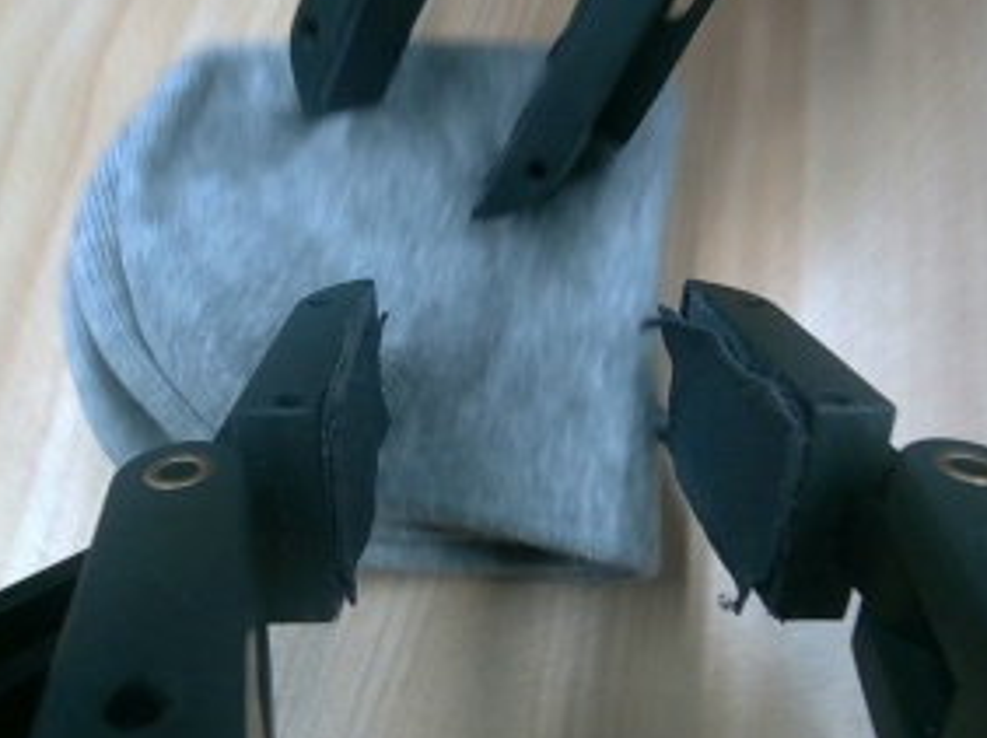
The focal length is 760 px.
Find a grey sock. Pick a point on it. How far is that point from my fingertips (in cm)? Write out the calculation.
Where the fingertips would meet: pixel (544, 377), depth ≈ 11.2 cm
Grey sock: pixel (470, 344), depth ≈ 9.9 cm
Ahead = object depth - fingertip depth = 9.9 - 11.2 = -1.3 cm
Right of the fingertips ≈ -1.1 cm
Down from the fingertips ≈ -0.5 cm
Distance = sqrt(ahead^2 + right^2 + down^2) = sqrt((-1.3)^2 + (-1.1)^2 + (-0.5)^2) = 1.8 cm
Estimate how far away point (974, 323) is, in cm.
12.1
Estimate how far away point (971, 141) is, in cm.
13.5
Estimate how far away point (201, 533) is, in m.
0.056
